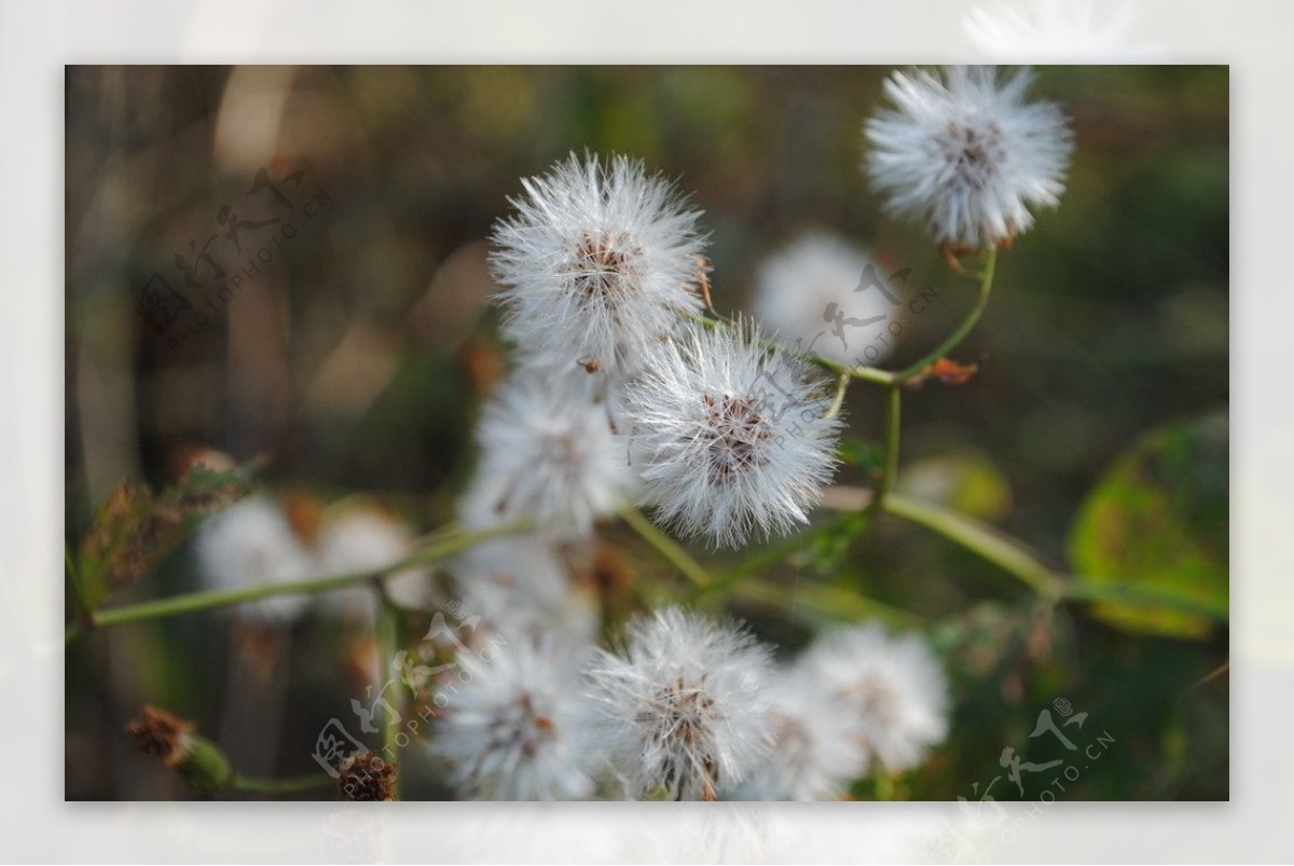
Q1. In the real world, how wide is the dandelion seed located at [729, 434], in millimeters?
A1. 19

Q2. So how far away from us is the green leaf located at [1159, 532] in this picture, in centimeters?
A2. 18.1

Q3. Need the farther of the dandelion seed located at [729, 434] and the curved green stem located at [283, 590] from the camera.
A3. curved green stem

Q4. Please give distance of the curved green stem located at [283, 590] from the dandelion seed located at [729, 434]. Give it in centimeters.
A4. 5.7

